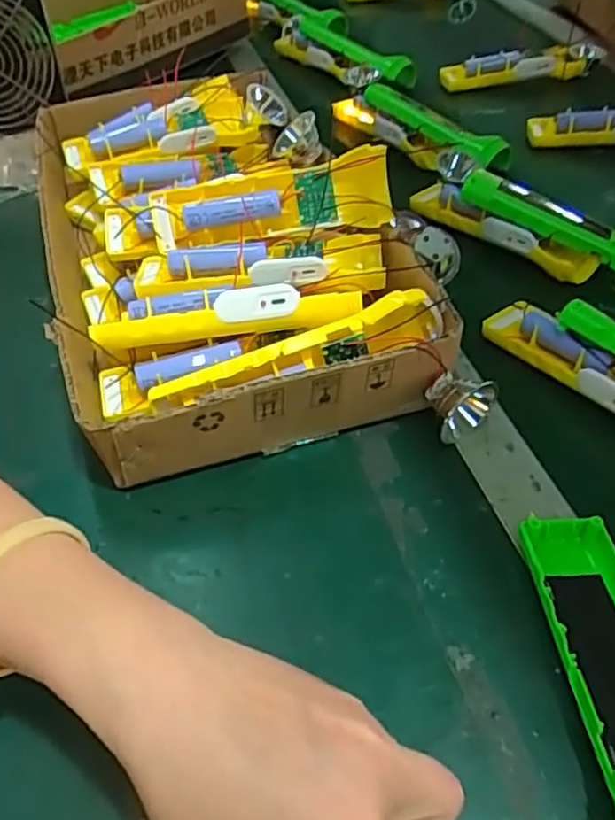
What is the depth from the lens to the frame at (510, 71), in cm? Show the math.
Edges: (438, 77), (602, 57)
True size across the view ~ 19.8 cm
Size in pixels = sqrt((602 - 438)**2 + (77 - 57)**2) = 165 px
Focal length ~ 680 px
Depth = focal length * true size / size in pixels = 680 * 19.8 / 165 = 81.6 cm
